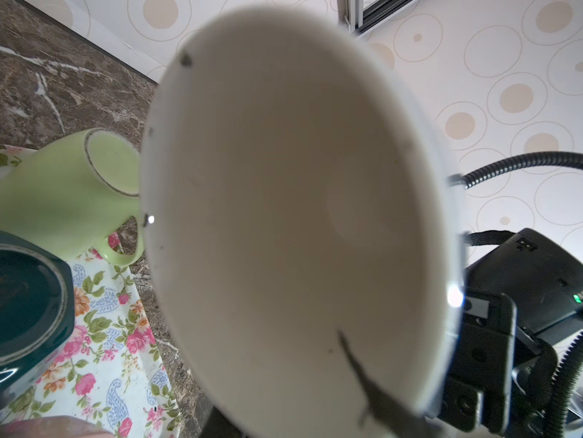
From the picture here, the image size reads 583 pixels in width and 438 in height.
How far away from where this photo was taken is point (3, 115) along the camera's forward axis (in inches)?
8.25

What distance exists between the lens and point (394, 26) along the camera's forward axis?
0.63 meters

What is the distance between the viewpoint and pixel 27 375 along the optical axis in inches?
3.74

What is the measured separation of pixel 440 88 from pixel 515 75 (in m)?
0.14

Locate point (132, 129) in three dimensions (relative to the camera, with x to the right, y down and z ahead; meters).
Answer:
(-0.251, -0.131, 0.364)

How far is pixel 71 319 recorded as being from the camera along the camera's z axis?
11.3 centimetres

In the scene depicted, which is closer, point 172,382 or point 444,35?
point 172,382

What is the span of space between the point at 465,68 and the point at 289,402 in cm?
76.2

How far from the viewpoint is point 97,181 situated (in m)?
0.16

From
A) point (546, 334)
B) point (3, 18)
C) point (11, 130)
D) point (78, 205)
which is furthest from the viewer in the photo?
point (3, 18)

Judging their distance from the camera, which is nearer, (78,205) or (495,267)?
(78,205)

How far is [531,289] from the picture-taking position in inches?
7.27

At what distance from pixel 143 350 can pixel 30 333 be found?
18.1 centimetres

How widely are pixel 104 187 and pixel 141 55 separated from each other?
0.41 meters

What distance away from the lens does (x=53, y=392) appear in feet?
0.57

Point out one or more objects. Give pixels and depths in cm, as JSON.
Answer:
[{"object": "green mug", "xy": [69, 190], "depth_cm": 16.2}]

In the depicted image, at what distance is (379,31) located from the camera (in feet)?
2.09

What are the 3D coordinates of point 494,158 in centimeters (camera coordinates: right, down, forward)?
(45.5, -12.7, 59.5)
